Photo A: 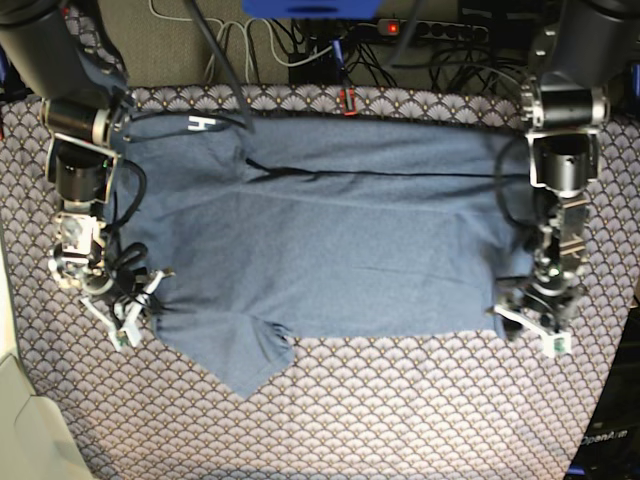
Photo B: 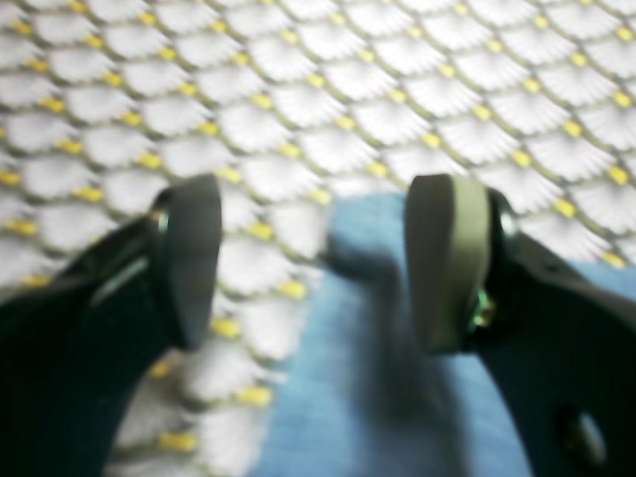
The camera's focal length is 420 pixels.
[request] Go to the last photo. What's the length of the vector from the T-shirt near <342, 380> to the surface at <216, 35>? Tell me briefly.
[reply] Close to 16.8 cm.
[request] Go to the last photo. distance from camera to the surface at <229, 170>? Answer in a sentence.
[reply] The surface at <229, 170> sits about 17.7 cm away.
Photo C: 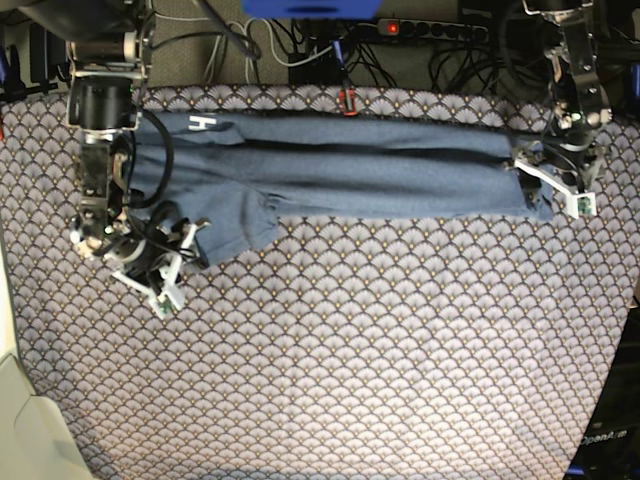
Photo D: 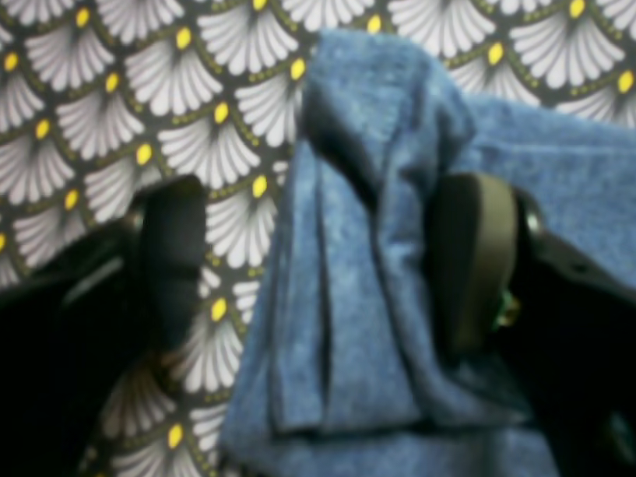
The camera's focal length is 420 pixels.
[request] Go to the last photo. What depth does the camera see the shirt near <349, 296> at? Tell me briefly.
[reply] 10.2 cm from the camera.
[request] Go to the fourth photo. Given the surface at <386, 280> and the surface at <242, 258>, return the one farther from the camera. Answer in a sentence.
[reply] The surface at <242, 258> sits farther back.
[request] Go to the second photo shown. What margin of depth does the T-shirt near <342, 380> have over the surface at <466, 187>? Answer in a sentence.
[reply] My estimate is 6.0 cm.
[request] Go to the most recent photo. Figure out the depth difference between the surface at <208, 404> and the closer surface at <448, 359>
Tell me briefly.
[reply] 3.1 cm.
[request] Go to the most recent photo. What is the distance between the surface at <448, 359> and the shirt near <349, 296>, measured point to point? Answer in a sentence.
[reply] My estimate is 2.7 cm.
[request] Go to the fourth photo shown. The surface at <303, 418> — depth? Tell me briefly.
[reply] Roughly 10.1 cm from the viewpoint.
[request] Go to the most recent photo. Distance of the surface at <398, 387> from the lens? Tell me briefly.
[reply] Estimated at 10.1 cm.
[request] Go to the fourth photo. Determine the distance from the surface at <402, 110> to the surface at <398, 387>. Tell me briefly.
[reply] 6.7 cm or so.
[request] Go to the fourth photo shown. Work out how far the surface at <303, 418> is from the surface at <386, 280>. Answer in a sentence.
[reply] My estimate is 3.8 cm.
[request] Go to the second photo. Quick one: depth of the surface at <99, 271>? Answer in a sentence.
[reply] That's 7.5 cm.
